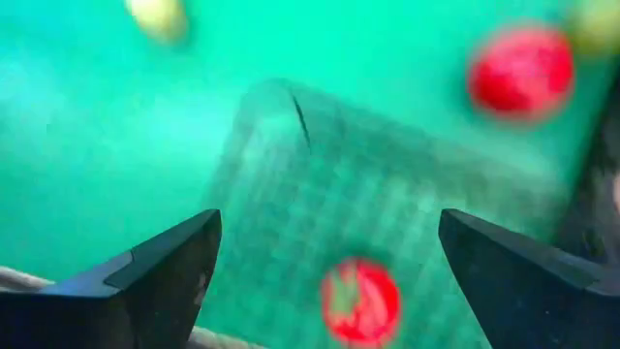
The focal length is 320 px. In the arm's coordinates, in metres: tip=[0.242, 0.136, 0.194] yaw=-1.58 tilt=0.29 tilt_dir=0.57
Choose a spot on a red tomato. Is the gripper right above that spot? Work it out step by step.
Red tomato: pixel (521, 74)
Where the gripper would land: (354, 167)
Error right in the picture ≈ 0.130 m
Error up in the picture ≈ 0.081 m
Picture right, in the arm's axes = (cos(yaw), sin(yaw)) = (cos(-1.58), sin(-1.58)) = (-0.009, -1.000)
Picture up, in the arm's axes = (-sin(yaw), cos(yaw)) = (1.000, -0.009)
Move = error right · picture right + error up · picture up = 0.130 · (-0.009, -1.000) + 0.081 · (1.000, -0.009) = (0.080, -0.131) m
Goal = tip + move = (0.242, 0.136) + (0.080, -0.131) = (0.322, 0.005) m
Length of the move = √(0.080² + (-0.131)²) = 0.153 m
Lined up (within 0.02 m)? 0.153 ≥ 0.02, so no
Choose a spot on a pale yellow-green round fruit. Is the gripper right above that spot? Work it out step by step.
Pale yellow-green round fruit: pixel (160, 17)
Where the gripper would land: (354, 167)
Error right in the picture ≈ -0.174 m
Error up in the picture ≈ 0.137 m
Picture right, in the arm's axes = (cos(yaw), sin(yaw)) = (cos(-1.58), sin(-1.58)) = (-0.009, -1.000)
Picture up, in the arm's axes = (-sin(yaw), cos(yaw)) = (1.000, -0.009)
Move = error right · picture right + error up · picture up = -0.174 · (-0.009, -1.000) + 0.137 · (1.000, -0.009) = (0.139, 0.173) m
Goal = tip + move = (0.242, 0.136) + (0.139, 0.173) = (0.381, 0.309) m
Length of the move = √(0.139² + 0.173²) = 0.222 m
Lined up (within 0.02 m)? 0.222 ≥ 0.02, so no
